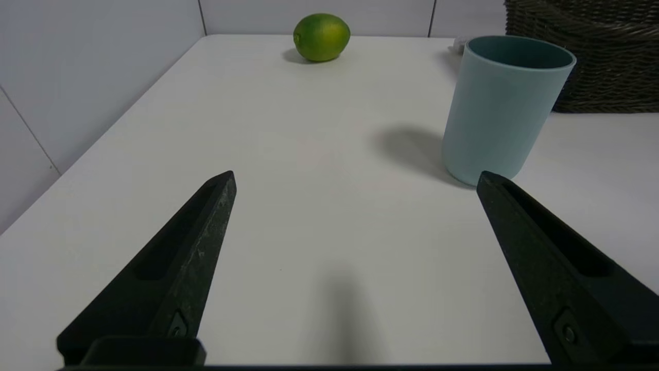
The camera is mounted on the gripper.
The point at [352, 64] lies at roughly 488 millimeters from the camera.
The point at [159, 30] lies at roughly 456 millimeters from the camera.
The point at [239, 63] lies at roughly 487 millimeters from the camera.
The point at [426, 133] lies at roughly 348 millimeters from the camera.
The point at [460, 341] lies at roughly 184 millimeters from the camera.
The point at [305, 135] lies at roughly 344 millimeters from the camera.
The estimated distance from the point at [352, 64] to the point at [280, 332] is 402 millimeters.
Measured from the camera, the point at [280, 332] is 189 millimeters away.
